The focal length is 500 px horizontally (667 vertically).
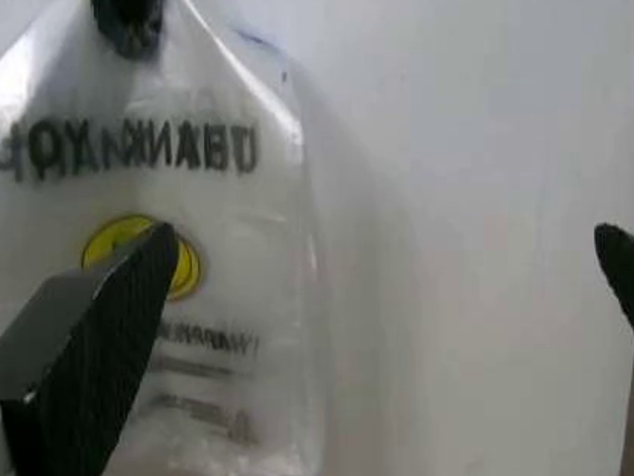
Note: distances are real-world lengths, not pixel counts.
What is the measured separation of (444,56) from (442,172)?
0.085 m

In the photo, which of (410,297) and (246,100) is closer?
(246,100)

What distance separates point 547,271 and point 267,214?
0.298 meters

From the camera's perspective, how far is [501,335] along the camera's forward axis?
1.734 feet

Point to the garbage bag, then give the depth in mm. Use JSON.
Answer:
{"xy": [229, 264], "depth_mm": 457}

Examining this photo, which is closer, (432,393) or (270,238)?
(270,238)

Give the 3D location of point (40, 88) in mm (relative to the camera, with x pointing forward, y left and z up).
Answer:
(419, 229, 93)

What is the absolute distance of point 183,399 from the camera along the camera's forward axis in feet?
1.653

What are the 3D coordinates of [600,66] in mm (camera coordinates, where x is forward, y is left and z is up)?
(477, -278, 125)

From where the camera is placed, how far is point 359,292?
517 millimetres

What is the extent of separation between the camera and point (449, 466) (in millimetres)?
557

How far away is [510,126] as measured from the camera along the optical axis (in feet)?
1.598

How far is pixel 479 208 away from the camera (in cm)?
50.2

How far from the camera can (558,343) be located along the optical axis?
1.743ft

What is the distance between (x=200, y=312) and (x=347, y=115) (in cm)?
19.9

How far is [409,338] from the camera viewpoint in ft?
1.730

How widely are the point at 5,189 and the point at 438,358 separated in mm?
423
